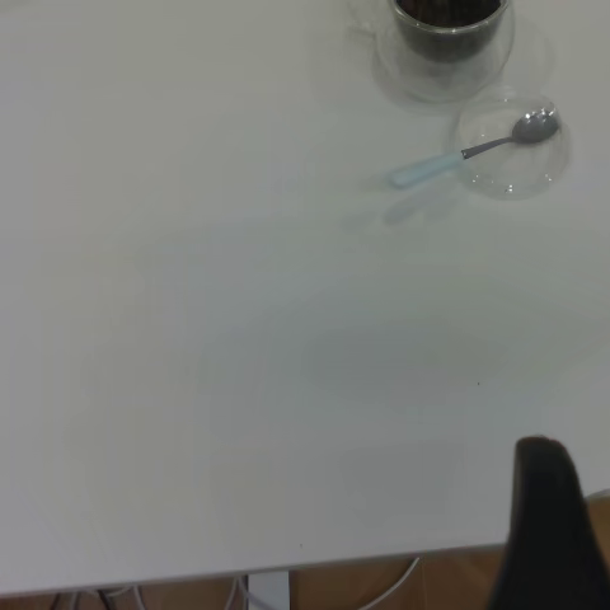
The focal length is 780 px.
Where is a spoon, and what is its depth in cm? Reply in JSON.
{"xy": [538, 126], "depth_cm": 57.0}
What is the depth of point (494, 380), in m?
0.492
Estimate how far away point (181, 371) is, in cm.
49.5
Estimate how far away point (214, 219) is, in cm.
54.2
